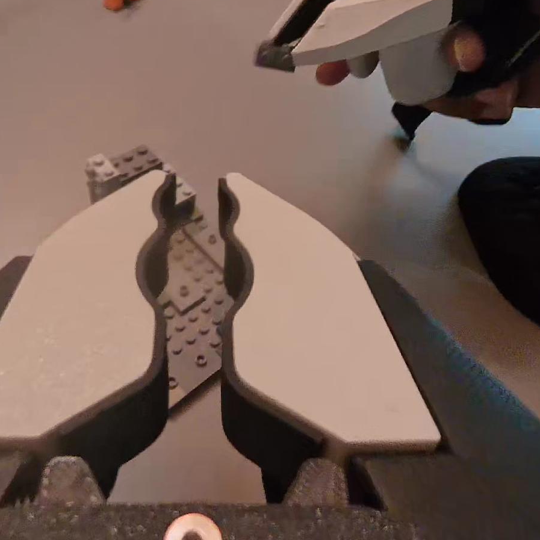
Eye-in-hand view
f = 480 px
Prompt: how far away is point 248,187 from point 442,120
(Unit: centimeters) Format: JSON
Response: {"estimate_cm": 29.9}

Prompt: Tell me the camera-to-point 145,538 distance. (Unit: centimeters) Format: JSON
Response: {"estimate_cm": 5.2}

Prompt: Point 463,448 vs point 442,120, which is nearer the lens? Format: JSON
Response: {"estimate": "point 463,448"}

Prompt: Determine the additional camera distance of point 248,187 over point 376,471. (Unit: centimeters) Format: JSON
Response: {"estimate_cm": 5.0}

